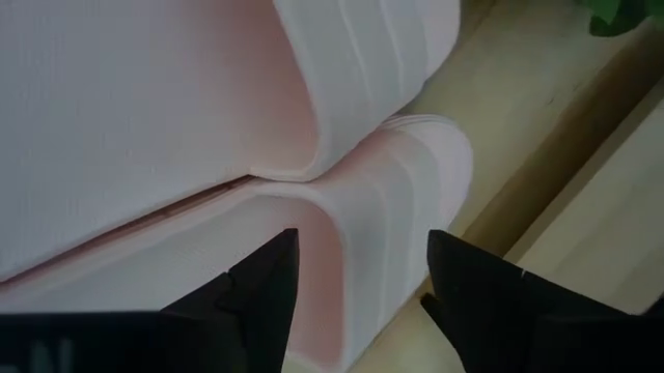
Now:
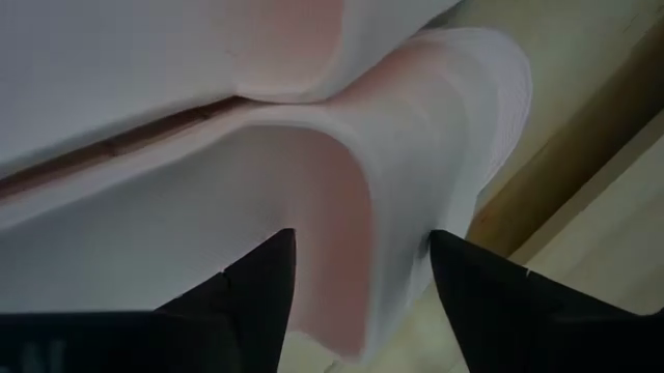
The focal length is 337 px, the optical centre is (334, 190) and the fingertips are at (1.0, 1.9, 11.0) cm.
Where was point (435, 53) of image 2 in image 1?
[392, 139]
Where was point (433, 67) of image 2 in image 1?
[391, 151]
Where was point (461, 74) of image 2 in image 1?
[410, 158]
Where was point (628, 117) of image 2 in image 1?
[564, 170]
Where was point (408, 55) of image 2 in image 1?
[372, 142]
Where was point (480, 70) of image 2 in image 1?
[425, 153]
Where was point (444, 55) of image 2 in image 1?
[400, 140]
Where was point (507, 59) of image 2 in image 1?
[447, 141]
